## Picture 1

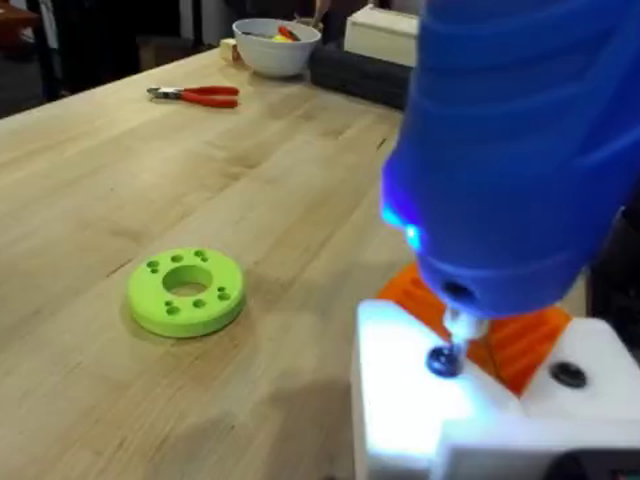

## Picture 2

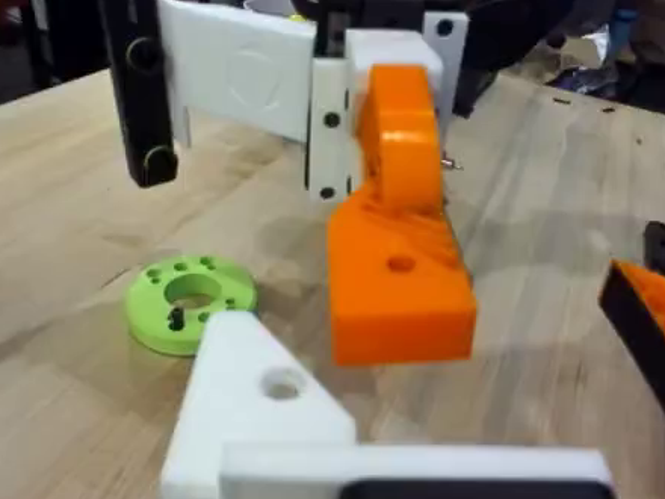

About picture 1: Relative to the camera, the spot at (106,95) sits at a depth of 720 mm.
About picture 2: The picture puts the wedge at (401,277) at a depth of 149 mm.
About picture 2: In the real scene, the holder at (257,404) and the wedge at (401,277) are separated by 51 mm, point to point.
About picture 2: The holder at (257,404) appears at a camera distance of 125 mm.
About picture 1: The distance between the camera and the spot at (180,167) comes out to 570 mm.
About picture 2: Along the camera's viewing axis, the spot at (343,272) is 152 mm out.
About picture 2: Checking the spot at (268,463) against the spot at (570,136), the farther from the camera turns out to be the spot at (570,136).
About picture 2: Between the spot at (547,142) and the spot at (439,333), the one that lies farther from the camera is the spot at (547,142).
